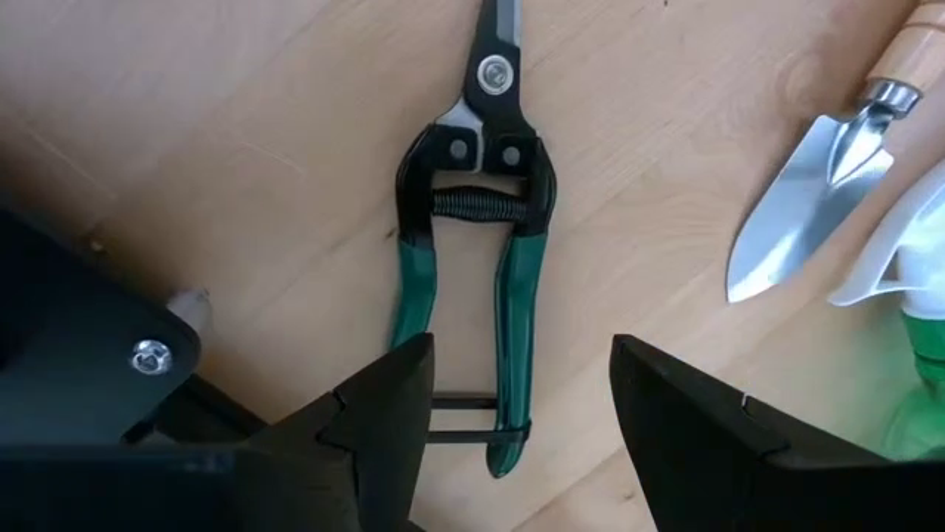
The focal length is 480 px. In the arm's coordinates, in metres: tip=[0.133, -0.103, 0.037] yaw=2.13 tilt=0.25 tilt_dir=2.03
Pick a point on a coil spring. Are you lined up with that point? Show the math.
Coil spring: at (474, 204)
Spot straight below the gripper: (470, 275)
Offset right in the image ≈ 0.000 m
Offset up in the image ≈ 0.026 m
Image right, in the arm's axes = (cos(yaw), sin(yaw)) = (cos(2.13), sin(2.13)) = (-0.531, 0.848)
Image up, in the arm's axes = (-sin(yaw), cos(yaw)) = (-0.848, -0.531)
Move = offset right · image right + offset up · image up = 0.000 · (-0.531, 0.848) + 0.026 · (-0.848, -0.531) = (-0.022, -0.014) m
New position = tip + move = (0.133, -0.103) + (-0.022, -0.014) = (0.111, -0.117) m
Length of the move = √((-0.022)² + (-0.014)²) = 0.026 m
Lined up (within 0.02 m)? 0.026 ≥ 0.02, so no
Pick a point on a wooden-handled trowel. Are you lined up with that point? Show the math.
Wooden-handled trowel: at (837, 164)
Spot straight below the gripper: (470, 275)
Offset right in the image ≈ 0.127 m
Offset up in the image ≈ 0.031 m
Image right, in the arm's axes = (cos(yaw), sin(yaw)) = (cos(2.13), sin(2.13)) = (-0.531, 0.848)
Image up, in the arm's axes = (-sin(yaw), cos(yaw)) = (-0.848, -0.531)
Move = offset right · image right + offset up · image up = 0.127 · (-0.531, 0.848) + 0.031 · (-0.848, -0.531) = (-0.094, 0.091) m
New position = tip + move = (0.133, -0.103) + (-0.094, 0.091) = (0.039, -0.012) m
Length of the move = √((-0.094)² + 0.091²) = 0.131 m
Lined up (within 0.02 m)? 0.131 ≥ 0.02, so no
